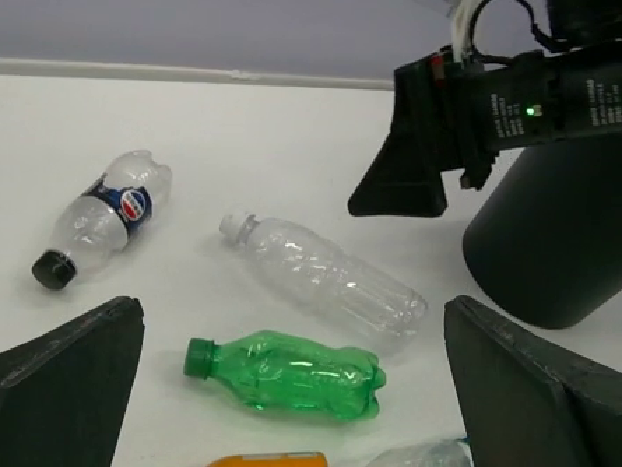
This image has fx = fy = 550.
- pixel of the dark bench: dark bench not found
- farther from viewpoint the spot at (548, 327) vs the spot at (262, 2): the spot at (262, 2)
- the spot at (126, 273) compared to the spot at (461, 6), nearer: the spot at (461, 6)
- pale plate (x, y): not visible
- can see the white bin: no
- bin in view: yes
